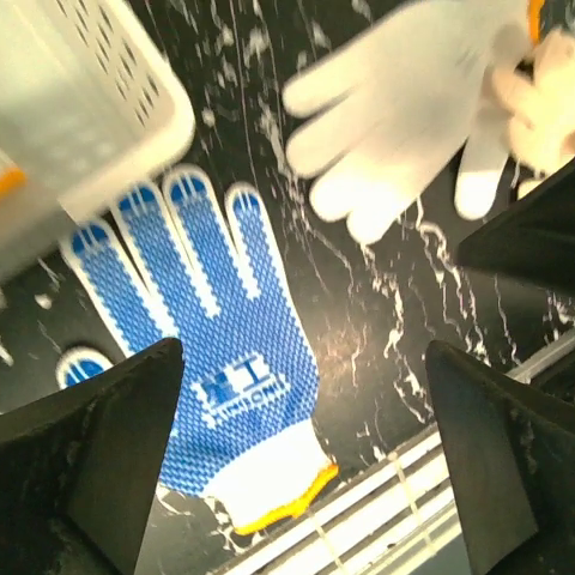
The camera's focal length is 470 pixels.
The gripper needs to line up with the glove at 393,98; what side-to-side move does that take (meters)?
Right by 0.057 m

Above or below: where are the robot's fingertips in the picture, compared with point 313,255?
Below

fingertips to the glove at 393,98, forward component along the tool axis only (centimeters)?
21.8 cm

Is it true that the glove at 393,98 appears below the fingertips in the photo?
No

